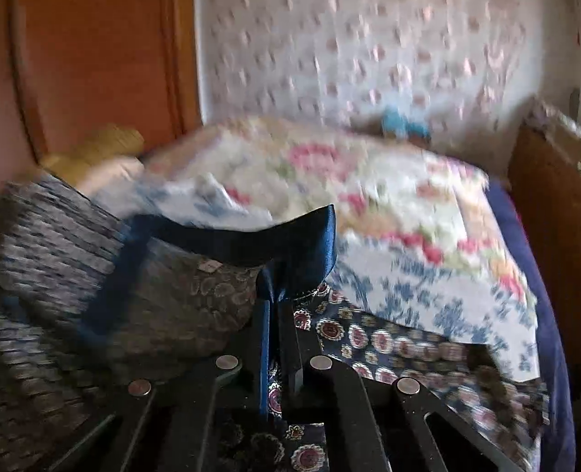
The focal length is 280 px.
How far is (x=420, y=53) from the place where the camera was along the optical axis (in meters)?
1.401

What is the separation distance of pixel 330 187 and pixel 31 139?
2.988ft

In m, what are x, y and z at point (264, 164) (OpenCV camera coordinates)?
(-0.087, -0.249, 0.991)

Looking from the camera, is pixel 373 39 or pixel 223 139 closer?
pixel 223 139

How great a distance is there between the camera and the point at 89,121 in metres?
0.715

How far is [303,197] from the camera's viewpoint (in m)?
0.840

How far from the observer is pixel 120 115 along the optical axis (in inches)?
33.10

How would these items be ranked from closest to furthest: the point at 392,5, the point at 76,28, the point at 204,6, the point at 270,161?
the point at 76,28 → the point at 270,161 → the point at 392,5 → the point at 204,6

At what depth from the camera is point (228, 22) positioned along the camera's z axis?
1.600 metres

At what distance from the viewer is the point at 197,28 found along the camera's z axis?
5.495 ft

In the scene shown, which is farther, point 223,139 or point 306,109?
point 306,109

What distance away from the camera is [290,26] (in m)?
1.530

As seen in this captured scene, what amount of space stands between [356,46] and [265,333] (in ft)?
6.299

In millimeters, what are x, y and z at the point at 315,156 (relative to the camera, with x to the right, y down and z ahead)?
(97, -301, 1072)

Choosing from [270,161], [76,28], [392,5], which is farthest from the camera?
[392,5]

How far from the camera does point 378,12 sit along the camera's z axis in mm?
1324

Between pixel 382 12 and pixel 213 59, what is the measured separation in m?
1.235

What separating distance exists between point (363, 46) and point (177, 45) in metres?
1.138

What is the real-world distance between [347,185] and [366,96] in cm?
111.9

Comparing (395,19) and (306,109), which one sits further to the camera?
(306,109)

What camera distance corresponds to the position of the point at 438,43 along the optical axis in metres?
1.316

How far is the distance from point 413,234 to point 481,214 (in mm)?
377

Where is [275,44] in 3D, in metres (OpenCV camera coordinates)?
(-0.075, -1.283, 1.634)
